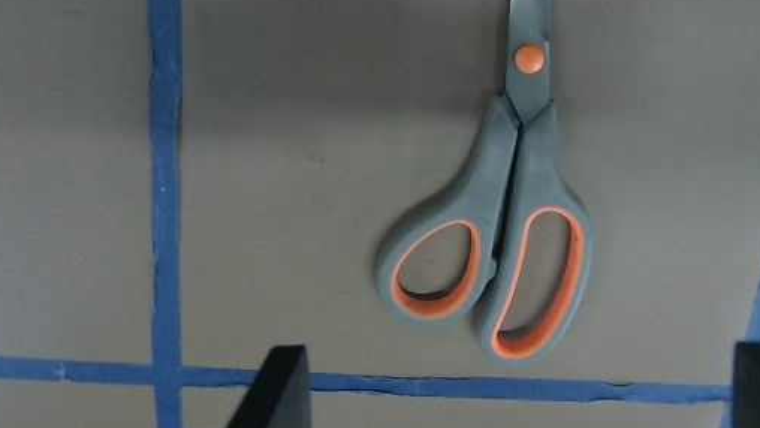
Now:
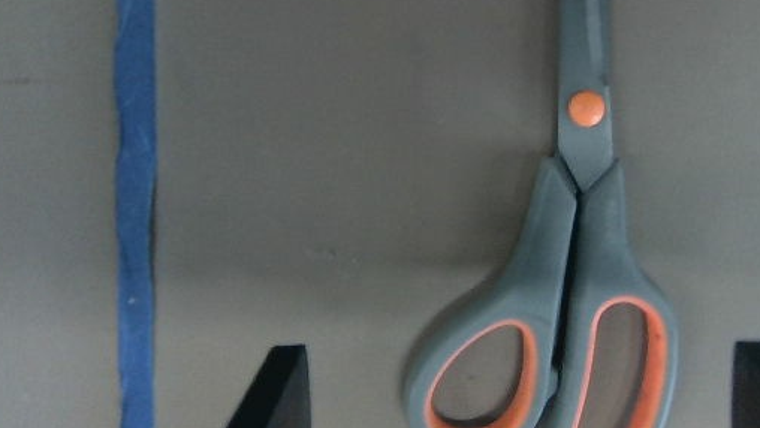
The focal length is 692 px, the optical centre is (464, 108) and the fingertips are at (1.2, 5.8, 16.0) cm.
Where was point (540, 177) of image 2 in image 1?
[490, 110]
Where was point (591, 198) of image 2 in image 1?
[529, 130]
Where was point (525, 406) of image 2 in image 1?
[470, 285]
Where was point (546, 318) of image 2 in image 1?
[489, 220]
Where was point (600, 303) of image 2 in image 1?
[532, 211]
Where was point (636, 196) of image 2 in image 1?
[567, 129]
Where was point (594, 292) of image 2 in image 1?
[528, 203]
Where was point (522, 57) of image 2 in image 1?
[479, 15]
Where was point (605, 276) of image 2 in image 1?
[537, 190]
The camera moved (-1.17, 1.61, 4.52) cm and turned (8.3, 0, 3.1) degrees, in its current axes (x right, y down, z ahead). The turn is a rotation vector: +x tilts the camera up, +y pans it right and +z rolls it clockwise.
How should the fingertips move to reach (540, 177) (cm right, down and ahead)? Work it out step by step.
In image 1: (490, 110)
Lens distortion: small
With the camera's turn undone = (490, 110) rotated by (-8.3, 0, -3.1) degrees = (493, 210)
Parallax in x = 493 - 540 = -47 px
Pixels from centre = 493 - 464 = 29 px
Depth = (focal length * move right - pixels from centre * move ahead) / parallax = (692 * (-1.17) - 29 * 4.52) / (-47) = (-809.64 - 131.08) / (-47) = -940.72 / (-47) = 20.0 cm
Right of the camera = (x - centre x) * depth / focal length = (540 - 464) * 20.0 / 692 = 2.2 cm
Down from the camera = (y - centre y) * depth / focal length = (177 - 108) * 20.0 / 692 = 2.0 cm
Offset = (right, down, depth) - fingertips = (2.2, 2.0, 20.0) - (1.2, 5.8, 16.0) = (1.0, -3.8, 4.0) cm
Between the fingers? no
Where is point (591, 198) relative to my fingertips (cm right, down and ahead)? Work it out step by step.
In image 1: (529, 130)
Lens distortion: small
With the camera's turn undone = (529, 130) rotated by (-8.3, 0, -3.1) degrees = (534, 228)
Parallax in x = 534 - 591 = -57 px
Pixels from centre = 534 - 464 = 70 px
Depth = (focal length * move right - pixels from centre * move ahead) / parallax = (692 * (-1.17) - 70 * 4.52) / (-57) = (-809.64 - 316.4) / (-57) = -1126.04 / (-57) = 19.8 cm
Right of the camera = (x - centre x) * depth / focal length = (591 - 464) * 19.8 / 692 = 3.6 cm
Down from the camera = (y - centre y) * depth / focal length = (198 - 108) * 19.8 / 692 = 2.6 cm
Offset = (right, down, depth) - fingertips = (3.6, 2.6, 19.8) - (1.2, 5.8, 16.0) = (2.4, -3.2, 3.8) cm
Between the fingers? no
